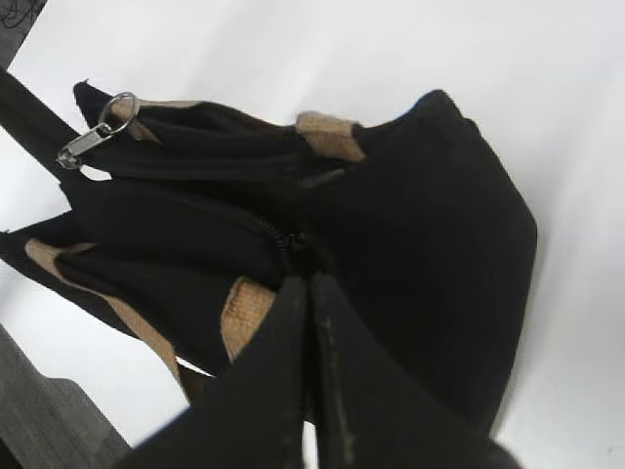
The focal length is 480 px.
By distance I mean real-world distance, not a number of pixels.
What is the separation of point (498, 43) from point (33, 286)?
1.800 feet

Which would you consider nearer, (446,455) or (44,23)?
(446,455)

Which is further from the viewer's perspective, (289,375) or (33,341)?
(33,341)

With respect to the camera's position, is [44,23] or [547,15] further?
[44,23]

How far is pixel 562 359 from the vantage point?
0.290 meters

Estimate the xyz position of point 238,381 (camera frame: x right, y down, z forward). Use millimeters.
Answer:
(-12, 26, 75)

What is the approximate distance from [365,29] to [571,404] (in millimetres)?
319

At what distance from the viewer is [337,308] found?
99 mm

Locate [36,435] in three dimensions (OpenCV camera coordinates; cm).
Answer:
(-80.1, 62.9, 138.8)

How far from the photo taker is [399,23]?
39.8cm

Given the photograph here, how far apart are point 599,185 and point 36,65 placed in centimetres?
71.9

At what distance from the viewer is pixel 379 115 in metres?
0.385

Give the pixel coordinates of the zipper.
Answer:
[281, 235]

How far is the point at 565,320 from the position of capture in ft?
0.966

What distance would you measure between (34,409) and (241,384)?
1654 mm

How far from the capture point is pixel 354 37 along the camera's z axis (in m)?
0.417

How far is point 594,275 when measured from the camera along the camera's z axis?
29.3cm

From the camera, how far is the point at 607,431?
270 mm
